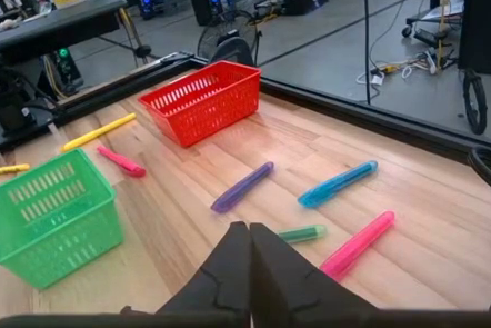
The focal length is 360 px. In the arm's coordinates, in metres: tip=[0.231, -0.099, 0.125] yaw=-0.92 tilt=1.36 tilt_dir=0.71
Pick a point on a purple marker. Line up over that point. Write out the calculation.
Purple marker: pixel (230, 198)
Going straight down, the gripper lands: below the picture
Offset right in the picture ≈ -0.030 m
Offset up in the picture ≈ 0.209 m
Picture right, in the arm's axes = (cos(yaw), sin(yaw)) = (cos(-0.92), sin(-0.92)) = (0.606, -0.796)
Picture up, in the arm's axes = (-sin(yaw), cos(yaw)) = (0.796, 0.606)
Move = offset right × picture right + offset up × picture up = -0.030 × (0.606, -0.796) + 0.209 × (0.796, 0.606) = (0.148, 0.151) m
Target = tip + move = (0.231, -0.099) + (0.148, 0.151) = (0.379, 0.052) m
Length of the move = √(0.148² + 0.151²) = 0.211 m
Lined up to begin with (within 0.02 m)? 0.211 ≥ 0.02, so no
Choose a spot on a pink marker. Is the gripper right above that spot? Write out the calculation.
Pink marker: pixel (339, 264)
Going straight down, the gripper lands: below the picture
Offset right in the picture ≈ 0.047 m
Offset up in the picture ≈ 0.103 m
Picture right, in the arm's axes = (cos(yaw), sin(yaw)) = (cos(-0.92), sin(-0.92)) = (0.606, -0.796)
Picture up, in the arm's axes = (-sin(yaw), cos(yaw)) = (0.796, 0.606)
Move = offset right × picture right + offset up × picture up = 0.047 × (0.606, -0.796) + 0.103 × (0.796, 0.606) = (0.110, 0.025) m
Target = tip + move = (0.231, -0.099) + (0.110, 0.025) = (0.341, -0.074) m
Length of the move = √(0.110² + 0.025²) = 0.113 m
Lined up (within 0.02 m)? 0.113 ≥ 0.02, so no
